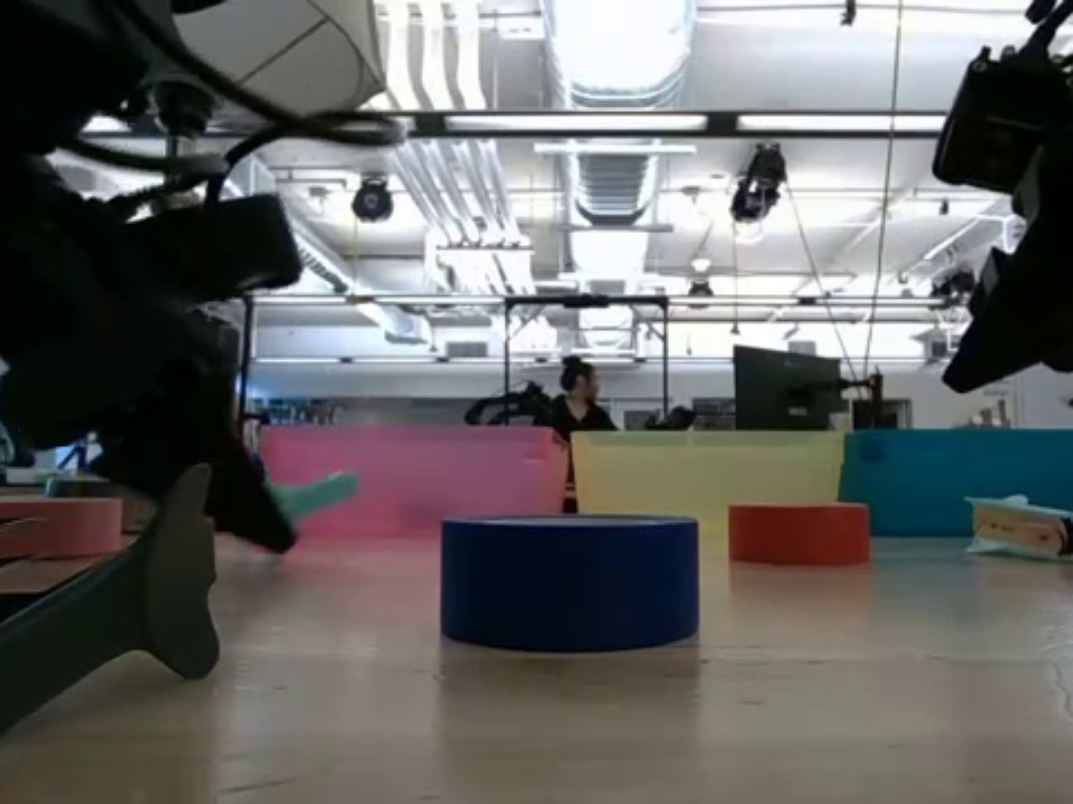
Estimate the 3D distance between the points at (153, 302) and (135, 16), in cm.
9.2
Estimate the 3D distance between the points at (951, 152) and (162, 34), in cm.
31.9
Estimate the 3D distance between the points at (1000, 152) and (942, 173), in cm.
3.0
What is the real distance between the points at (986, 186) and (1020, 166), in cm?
2.0
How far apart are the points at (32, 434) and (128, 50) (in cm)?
11.8
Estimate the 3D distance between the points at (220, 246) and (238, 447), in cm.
7.6
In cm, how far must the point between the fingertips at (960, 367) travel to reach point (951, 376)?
1.6
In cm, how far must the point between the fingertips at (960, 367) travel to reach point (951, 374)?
1.6
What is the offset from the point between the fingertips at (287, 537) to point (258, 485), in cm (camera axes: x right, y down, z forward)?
-0.3, -2.4, -2.0
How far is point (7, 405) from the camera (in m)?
0.187
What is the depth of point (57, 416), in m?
0.192
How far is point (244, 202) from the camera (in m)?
0.277
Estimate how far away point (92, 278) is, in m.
0.253
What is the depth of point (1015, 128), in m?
0.308
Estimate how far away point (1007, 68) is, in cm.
29.3
